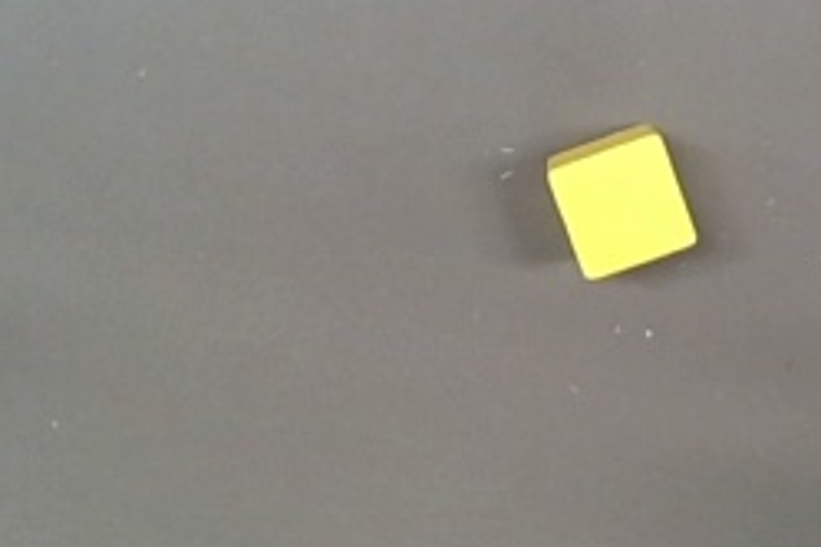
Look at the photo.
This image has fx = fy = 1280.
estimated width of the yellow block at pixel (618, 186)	49 mm
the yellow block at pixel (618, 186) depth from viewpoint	524 mm
